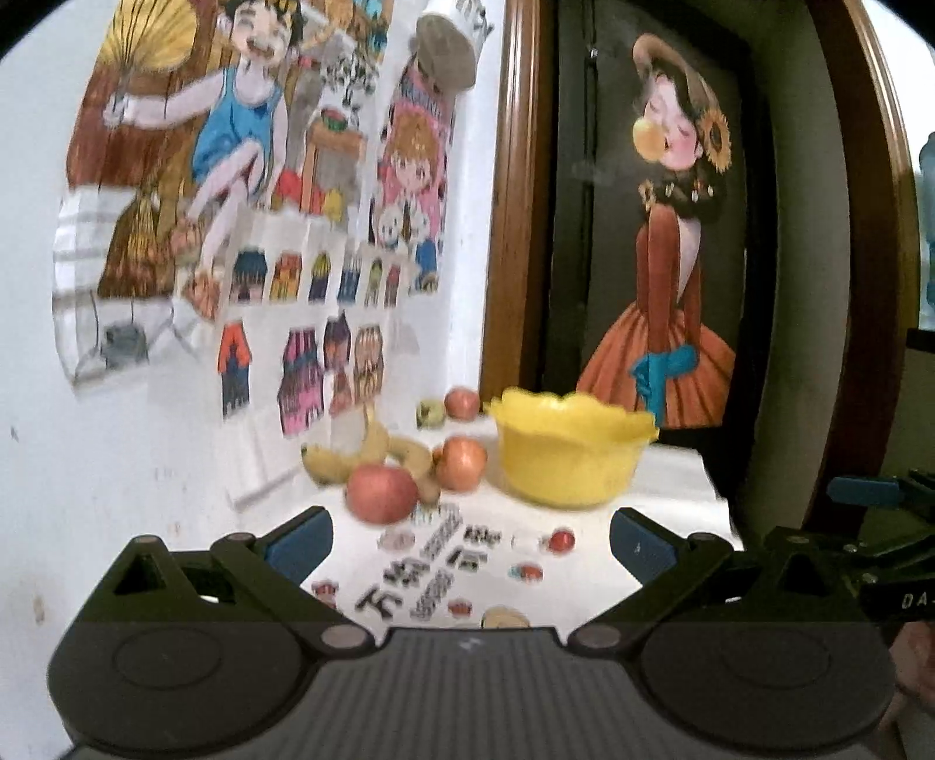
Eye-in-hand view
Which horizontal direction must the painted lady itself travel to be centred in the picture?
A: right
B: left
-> B
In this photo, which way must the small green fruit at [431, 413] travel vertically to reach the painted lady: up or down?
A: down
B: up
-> B
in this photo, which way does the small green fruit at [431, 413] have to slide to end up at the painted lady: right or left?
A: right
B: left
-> A
